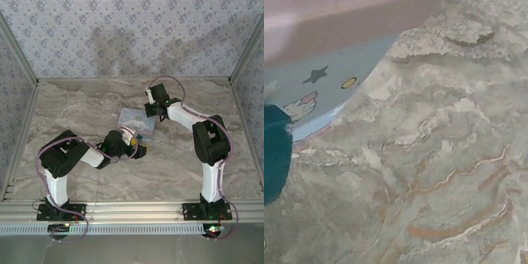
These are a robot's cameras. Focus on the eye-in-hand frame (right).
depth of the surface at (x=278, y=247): 116 millimetres.
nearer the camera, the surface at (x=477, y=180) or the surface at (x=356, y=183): The surface at (x=356, y=183).
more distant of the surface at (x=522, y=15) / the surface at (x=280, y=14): The surface at (x=522, y=15).
